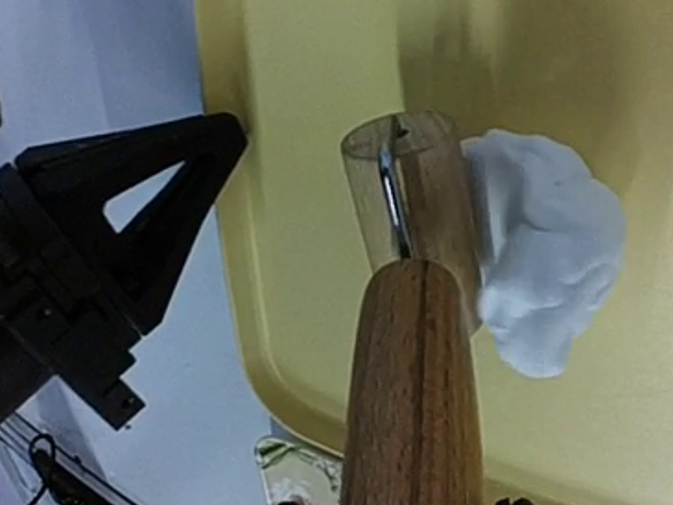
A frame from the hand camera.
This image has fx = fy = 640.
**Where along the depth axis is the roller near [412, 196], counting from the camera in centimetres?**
14.3 centimetres

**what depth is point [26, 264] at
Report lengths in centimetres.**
17.1 centimetres

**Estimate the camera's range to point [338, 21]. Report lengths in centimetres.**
19.3 centimetres

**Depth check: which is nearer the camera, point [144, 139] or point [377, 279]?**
point [377, 279]

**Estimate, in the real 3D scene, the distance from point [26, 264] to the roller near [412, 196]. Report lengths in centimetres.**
11.2 centimetres

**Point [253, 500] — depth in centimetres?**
37.5 centimetres

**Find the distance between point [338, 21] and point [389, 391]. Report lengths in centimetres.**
13.3 centimetres

